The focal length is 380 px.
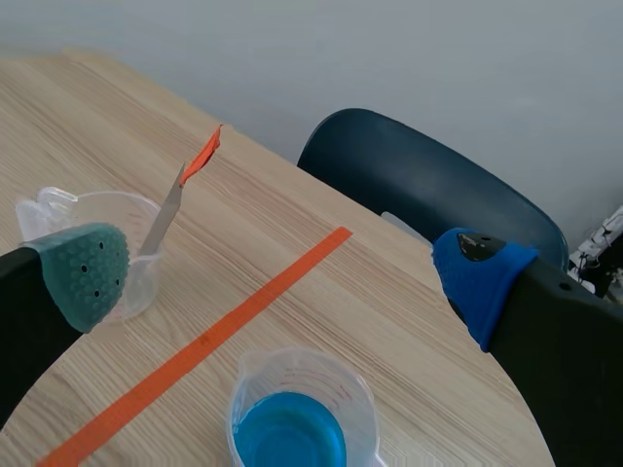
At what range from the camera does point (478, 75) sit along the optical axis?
1112mm

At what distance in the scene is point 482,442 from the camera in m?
0.33

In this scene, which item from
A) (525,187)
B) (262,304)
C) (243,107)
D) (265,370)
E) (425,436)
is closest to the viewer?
(265,370)

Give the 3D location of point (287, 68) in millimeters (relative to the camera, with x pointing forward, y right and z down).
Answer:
(1096, -87, -471)

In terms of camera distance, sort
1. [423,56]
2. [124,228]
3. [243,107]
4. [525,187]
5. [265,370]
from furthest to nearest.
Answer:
[525,187] → [243,107] → [423,56] → [124,228] → [265,370]

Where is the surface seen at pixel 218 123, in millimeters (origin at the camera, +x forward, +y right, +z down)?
(644, -168, -184)

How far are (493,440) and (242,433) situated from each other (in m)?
0.22

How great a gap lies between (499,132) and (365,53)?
1.702ft

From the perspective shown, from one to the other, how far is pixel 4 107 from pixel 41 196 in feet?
1.11

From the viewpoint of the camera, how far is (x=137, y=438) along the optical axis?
27.4 cm

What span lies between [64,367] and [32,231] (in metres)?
0.13

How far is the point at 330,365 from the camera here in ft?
0.85

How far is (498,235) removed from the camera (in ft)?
1.71

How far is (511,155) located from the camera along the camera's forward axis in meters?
1.28

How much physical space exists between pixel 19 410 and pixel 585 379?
348 mm

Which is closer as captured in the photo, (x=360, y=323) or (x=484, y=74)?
(x=360, y=323)

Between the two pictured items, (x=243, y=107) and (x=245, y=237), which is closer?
(x=245, y=237)

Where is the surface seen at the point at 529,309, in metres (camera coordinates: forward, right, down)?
(0.083, 0.046, 0.017)

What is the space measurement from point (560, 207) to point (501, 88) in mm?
583

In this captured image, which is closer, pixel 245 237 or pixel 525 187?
pixel 245 237

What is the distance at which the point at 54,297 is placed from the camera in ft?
0.27

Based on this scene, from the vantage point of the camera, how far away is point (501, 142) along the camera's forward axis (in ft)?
4.11

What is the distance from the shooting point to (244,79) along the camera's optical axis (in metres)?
1.11
